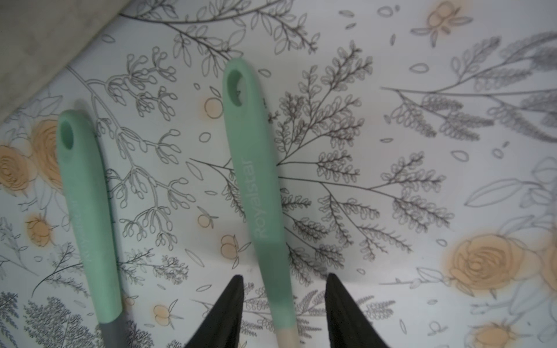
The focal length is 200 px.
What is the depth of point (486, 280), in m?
0.09
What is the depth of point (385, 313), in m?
0.10
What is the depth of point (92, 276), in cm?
11.0
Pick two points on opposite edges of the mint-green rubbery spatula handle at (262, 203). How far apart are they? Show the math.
Real size: about 1.9 cm
Edge pixels: (242, 208), (281, 200)
Size in pixels = sqrt((281 - 242)^2 + (208 - 200)^2) = 40 px
